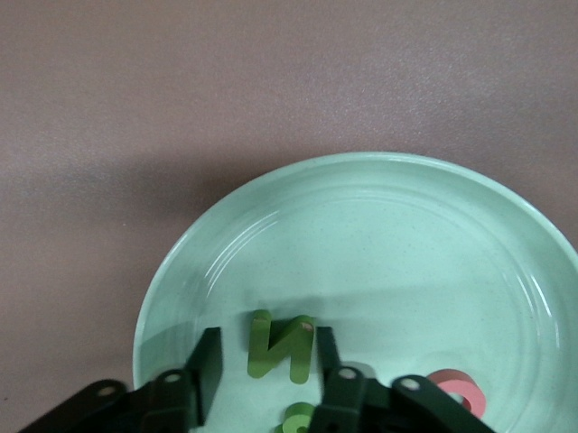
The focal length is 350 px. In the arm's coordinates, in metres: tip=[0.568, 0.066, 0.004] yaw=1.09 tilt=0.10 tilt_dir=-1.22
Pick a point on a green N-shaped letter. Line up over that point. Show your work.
Green N-shaped letter: pixel (293, 342)
Going straight down, the gripper lands at: (268, 344)
Offset right in the picture ≈ 0.012 m
Offset up in the picture ≈ 0.004 m
Picture right, in the arm's axes = (cos(yaw), sin(yaw)) = (cos(1.09), sin(1.09)) = (0.462, 0.887)
Picture up, in the arm's axes = (-sin(yaw), cos(yaw)) = (-0.887, 0.462)
Move = offset right × picture right + offset up × picture up = 0.012 × (0.462, 0.887) + 0.004 × (-0.887, 0.462) = (0.002, 0.012) m
Target = tip + move = (0.568, 0.066) + (0.002, 0.012) = (0.570, 0.078) m
Length of the move = √(0.002² + 0.012²) = 0.012 m
Lined up to begin with (within 0.02 m)? 0.012 < 0.02, so yes
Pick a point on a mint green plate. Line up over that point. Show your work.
Mint green plate: pixel (432, 270)
Going straight down, the gripper lands at: (268, 344)
Offset right in the picture ≈ 0.075 m
Offset up in the picture ≈ 0.035 m
Picture right, in the arm's axes = (cos(yaw), sin(yaw)) = (cos(1.09), sin(1.09)) = (0.462, 0.887)
Picture up, in the arm's axes = (-sin(yaw), cos(yaw)) = (-0.887, 0.462)
Move = offset right × picture right + offset up × picture up = 0.075 × (0.462, 0.887) + 0.035 × (-0.887, 0.462) = (0.004, 0.083) m
Target = tip + move = (0.568, 0.066) + (0.004, 0.083) = (0.572, 0.149) m
Length of the move = √(0.004² + 0.083²) = 0.083 m
Lined up to begin with (within 0.02 m)? 0.083 ≥ 0.02, so no
